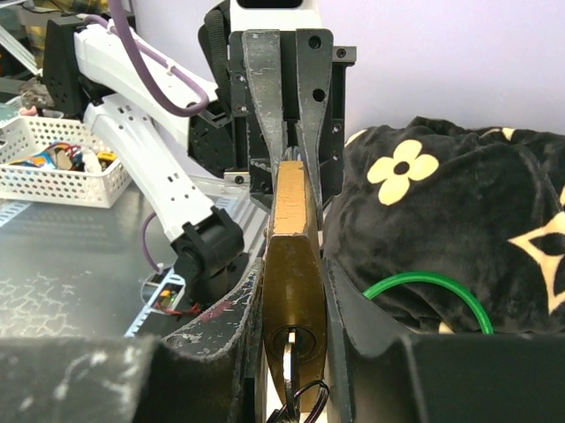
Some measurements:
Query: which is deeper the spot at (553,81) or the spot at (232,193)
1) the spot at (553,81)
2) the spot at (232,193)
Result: 2
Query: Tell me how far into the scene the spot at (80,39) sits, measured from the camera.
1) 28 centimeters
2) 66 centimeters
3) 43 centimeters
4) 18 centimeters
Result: 3
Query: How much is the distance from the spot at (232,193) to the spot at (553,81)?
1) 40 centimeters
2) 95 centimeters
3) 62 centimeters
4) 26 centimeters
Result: 3
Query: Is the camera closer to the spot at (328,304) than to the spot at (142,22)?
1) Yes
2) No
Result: 1
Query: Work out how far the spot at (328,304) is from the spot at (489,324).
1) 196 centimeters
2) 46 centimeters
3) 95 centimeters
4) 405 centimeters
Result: 2
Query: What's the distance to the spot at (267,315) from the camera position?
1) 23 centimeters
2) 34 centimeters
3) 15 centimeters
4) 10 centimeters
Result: 4
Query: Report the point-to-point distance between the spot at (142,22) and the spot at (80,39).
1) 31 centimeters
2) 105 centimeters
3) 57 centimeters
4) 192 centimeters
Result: 1
